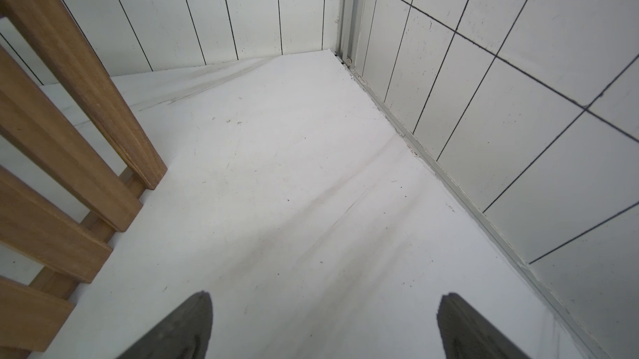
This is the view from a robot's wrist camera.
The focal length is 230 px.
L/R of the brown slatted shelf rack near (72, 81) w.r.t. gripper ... Left
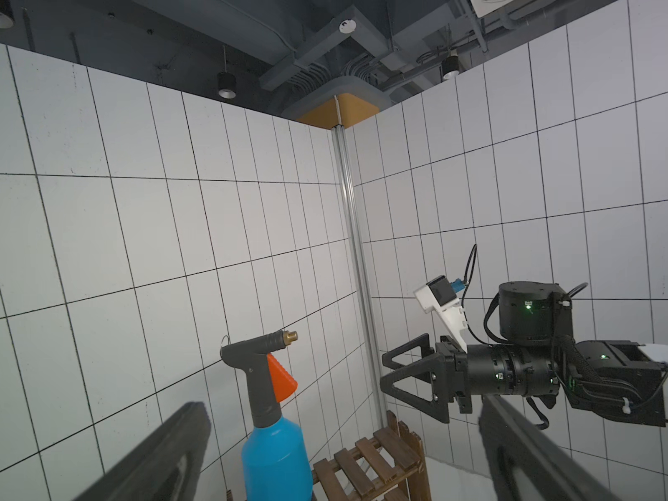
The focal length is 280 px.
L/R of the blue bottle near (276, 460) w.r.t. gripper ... Left
